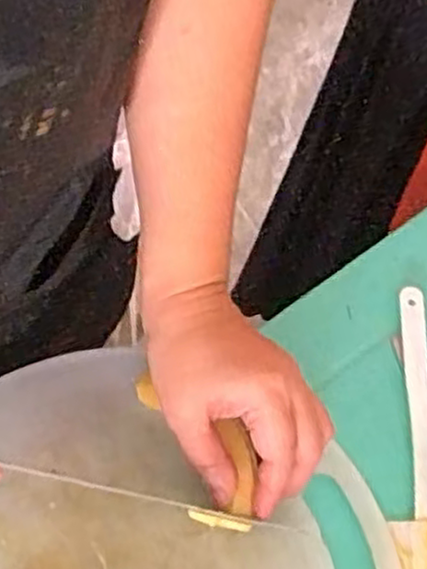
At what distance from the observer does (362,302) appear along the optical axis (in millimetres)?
492

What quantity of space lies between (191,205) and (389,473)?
200 millimetres

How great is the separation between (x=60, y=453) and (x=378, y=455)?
192mm

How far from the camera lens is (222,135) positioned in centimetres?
38.7

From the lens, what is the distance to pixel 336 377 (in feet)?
1.57

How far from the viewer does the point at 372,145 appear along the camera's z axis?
0.72 m

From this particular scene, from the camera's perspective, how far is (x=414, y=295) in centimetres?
49.0

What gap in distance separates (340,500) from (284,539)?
43mm

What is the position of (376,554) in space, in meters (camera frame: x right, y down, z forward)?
(0.092, 0.153, 0.411)

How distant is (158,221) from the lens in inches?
15.39

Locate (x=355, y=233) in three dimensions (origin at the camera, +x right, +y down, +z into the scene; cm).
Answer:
(13.6, -4.6, 75.0)

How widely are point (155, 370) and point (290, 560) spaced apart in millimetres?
130

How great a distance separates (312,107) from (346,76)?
0.197ft

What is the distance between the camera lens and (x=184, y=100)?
1.237 feet

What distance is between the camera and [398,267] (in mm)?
510

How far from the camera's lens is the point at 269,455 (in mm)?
377

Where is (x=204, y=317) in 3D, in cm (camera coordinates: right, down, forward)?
(-0.5, 1.8, 38.1)
